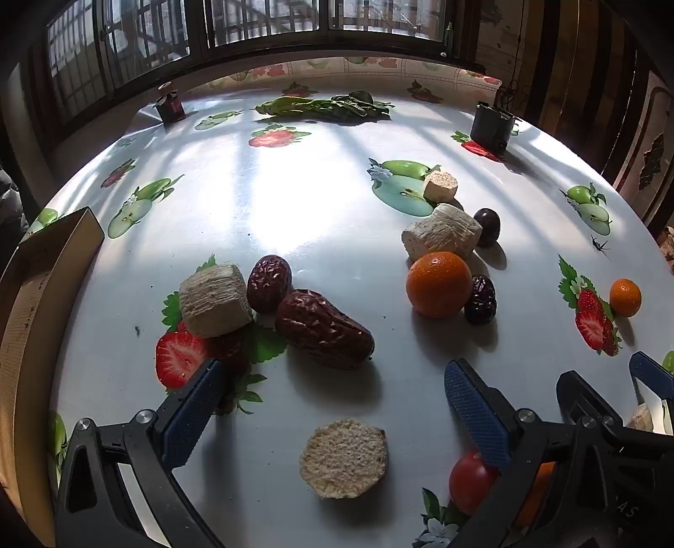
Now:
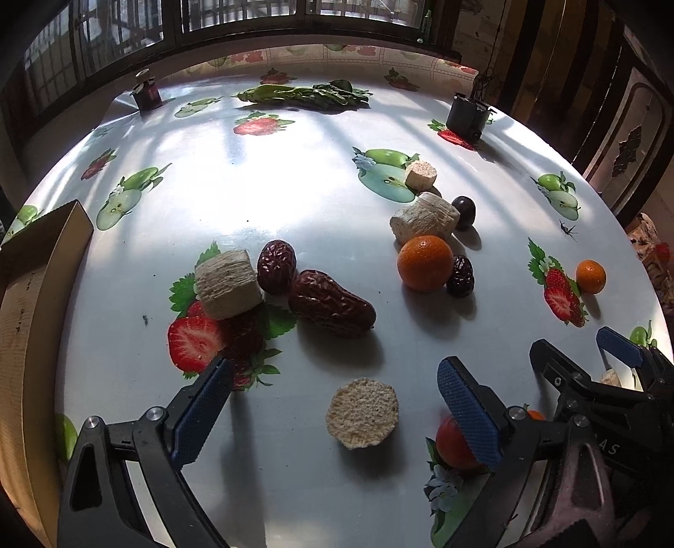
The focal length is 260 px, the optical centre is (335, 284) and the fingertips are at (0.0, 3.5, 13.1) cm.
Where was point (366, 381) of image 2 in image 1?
[349, 424]
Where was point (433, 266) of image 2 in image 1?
[446, 288]
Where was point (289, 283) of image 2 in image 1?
[279, 303]
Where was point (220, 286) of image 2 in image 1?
[201, 302]
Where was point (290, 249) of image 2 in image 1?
[285, 265]
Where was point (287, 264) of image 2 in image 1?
[278, 282]
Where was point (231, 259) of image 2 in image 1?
[215, 274]
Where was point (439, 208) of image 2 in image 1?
[458, 220]
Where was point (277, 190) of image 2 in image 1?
[285, 203]
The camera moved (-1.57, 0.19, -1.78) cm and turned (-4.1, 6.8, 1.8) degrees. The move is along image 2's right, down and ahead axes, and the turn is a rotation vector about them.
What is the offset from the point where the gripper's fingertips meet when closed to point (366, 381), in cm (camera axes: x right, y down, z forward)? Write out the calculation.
Same point in image 1: (349, 424)
Lens distortion: significant, but it mostly cancels in the depth
With the camera's turn undone = (349, 424) rotated by (4.1, -6.8, -1.8) degrees = (322, 401)
Shift in x = 322 - 366 = -44 px
Pixels from centre = 322 - 335 = -13 px
Depth = (focal length * move right - pixels from centre * move ahead) / shift = (260 * (-1.57) - (-13) * (-1.78)) / (-44) = (-408.2 - 23.14) / (-44) = -431.34 / (-44) = 9.8 cm
Right of the camera: about 1.2 cm
Down from the camera: about 3.9 cm
Offset = (right, down, depth) - fingertips = (1.2, 3.9, 9.8) - (0.0, 3.5, 13.1) = (1.2, 0.4, -3.3) cm
Would closing now pinch that exact spot? maybe
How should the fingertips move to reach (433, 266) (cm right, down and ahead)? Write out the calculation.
Same point in image 1: (446, 288)
Lens distortion: small
With the camera's turn undone = (446, 288) rotated by (4.1, -6.8, -1.8) degrees = (411, 267)
Shift in x = 411 - 433 = -22 px
Pixels from centre = 411 - 335 = 76 px
Depth = (focal length * move right - pixels from centre * move ahead) / shift = (260 * (-1.57) - 76 * (-1.78)) / (-22) = (-408.2 - (-135.28)) / (-22) = -272.92 / (-22) = 12.4 cm
Right of the camera: about 4.9 cm
Down from the camera: about -0.9 cm
Offset = (right, down, depth) - fingertips = (4.9, -0.9, 12.4) - (0.0, 3.5, 13.1) = (4.9, -4.4, -0.7) cm
Would closing now pinch that exact spot? no
